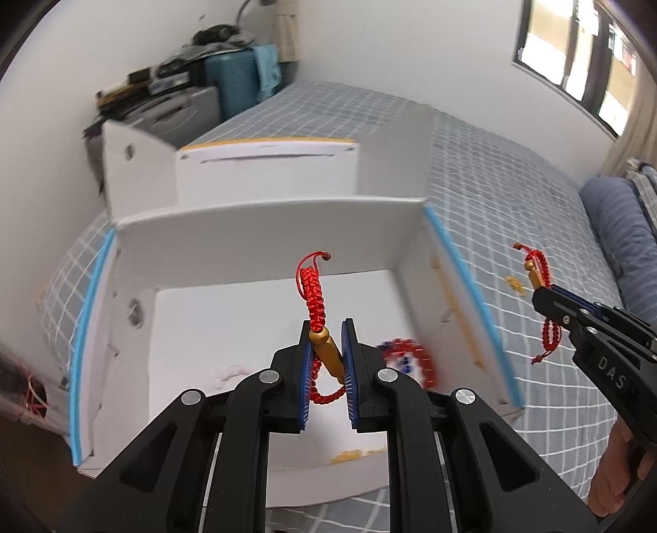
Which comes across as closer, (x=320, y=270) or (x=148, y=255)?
(x=148, y=255)

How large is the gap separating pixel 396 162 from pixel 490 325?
0.785 ft

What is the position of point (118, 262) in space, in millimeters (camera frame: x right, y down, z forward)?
(-210, -7, 190)

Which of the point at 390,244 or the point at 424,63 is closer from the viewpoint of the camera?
the point at 390,244

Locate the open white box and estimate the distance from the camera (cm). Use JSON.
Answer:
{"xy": [267, 233], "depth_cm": 24.8}

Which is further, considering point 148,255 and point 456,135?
point 456,135

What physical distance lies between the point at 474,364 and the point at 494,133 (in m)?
1.156

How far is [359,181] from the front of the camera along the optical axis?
458mm

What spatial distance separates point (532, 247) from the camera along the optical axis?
454 millimetres

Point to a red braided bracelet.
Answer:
[318,316]

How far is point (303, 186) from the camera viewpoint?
0.443 meters

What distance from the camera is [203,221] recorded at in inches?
8.55

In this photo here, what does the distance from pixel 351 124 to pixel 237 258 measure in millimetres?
710

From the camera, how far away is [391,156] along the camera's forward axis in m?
0.321

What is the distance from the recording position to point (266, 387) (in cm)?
7.0

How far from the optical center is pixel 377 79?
0.896m

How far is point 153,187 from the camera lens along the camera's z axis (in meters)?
0.283

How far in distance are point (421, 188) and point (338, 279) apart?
0.154 metres

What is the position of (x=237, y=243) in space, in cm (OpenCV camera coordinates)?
(-9.3, -2.7, 25.1)
